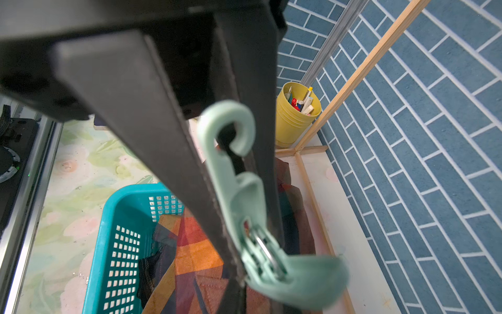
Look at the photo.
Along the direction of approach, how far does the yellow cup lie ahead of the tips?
Something like 38.0 cm.
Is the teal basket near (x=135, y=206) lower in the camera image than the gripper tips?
No.
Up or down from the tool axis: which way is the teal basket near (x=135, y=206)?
To aim directly at the teal basket near (x=135, y=206), the end effector must shift, in its own frame, down.
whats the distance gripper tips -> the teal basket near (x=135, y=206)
Around 25.9 cm, I'd say.
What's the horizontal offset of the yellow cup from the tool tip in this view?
Roughly 9.4 cm to the right for the yellow cup.
